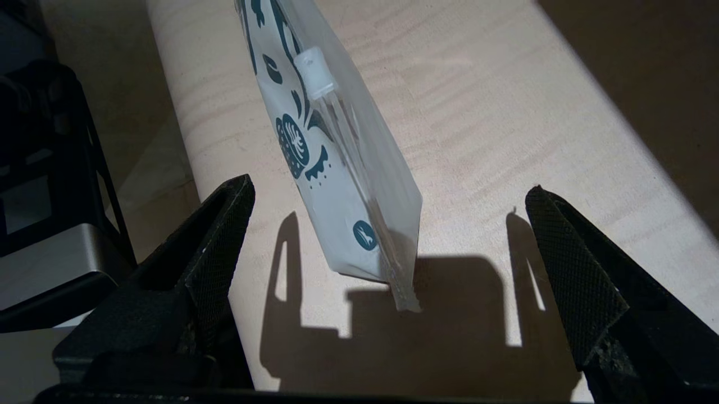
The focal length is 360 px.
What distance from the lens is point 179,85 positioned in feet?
0.699

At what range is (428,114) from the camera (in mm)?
178

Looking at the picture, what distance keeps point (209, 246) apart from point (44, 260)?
1.264ft

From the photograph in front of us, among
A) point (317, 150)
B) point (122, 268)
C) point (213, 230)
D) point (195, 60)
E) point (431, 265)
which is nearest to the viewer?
point (213, 230)

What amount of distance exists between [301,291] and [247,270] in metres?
0.027

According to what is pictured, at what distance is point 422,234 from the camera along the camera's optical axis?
6.42 inches

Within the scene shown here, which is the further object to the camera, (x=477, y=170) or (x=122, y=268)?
(x=122, y=268)

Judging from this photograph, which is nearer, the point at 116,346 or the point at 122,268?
the point at 116,346

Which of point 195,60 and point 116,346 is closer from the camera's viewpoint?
point 116,346

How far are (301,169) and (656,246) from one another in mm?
147

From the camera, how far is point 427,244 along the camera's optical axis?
0.162 m

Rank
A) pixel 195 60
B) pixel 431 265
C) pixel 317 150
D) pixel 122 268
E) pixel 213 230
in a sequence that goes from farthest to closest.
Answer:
pixel 122 268 > pixel 195 60 > pixel 431 265 > pixel 317 150 > pixel 213 230

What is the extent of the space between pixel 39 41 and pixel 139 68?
43.7cm

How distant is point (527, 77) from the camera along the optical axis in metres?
0.173

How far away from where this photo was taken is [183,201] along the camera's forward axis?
45.45 inches

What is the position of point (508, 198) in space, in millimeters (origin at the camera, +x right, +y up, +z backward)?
(66, 2, -162)

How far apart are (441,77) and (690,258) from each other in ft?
0.432

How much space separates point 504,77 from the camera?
0.576 feet

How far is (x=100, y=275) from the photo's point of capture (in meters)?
0.346

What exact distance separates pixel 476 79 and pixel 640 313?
136mm

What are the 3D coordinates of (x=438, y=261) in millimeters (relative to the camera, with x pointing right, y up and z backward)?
(34, -26, -160)

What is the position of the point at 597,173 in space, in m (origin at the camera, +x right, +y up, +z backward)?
(0.104, 0.013, -0.157)

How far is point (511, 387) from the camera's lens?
142 millimetres
